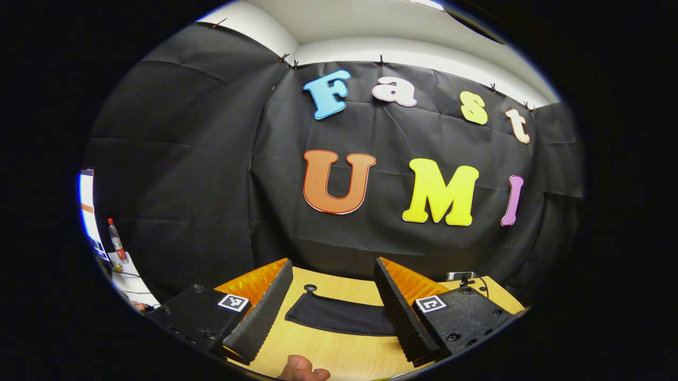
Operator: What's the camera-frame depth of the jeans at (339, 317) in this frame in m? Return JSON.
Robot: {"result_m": 0.38}
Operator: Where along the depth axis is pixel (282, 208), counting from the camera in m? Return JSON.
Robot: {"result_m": 0.71}
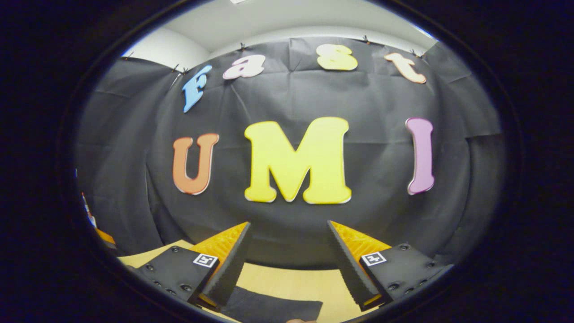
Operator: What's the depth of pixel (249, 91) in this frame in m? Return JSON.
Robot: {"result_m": 0.48}
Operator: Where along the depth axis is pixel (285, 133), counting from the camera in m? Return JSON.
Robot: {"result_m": 0.43}
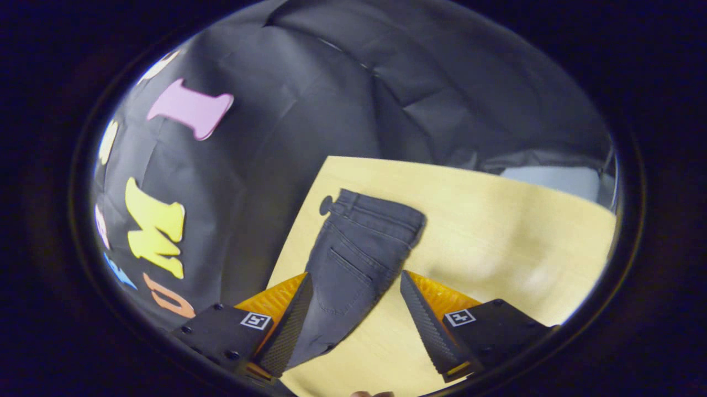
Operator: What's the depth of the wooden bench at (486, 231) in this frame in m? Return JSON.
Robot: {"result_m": 0.14}
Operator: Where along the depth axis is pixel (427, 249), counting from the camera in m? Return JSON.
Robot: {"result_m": 0.19}
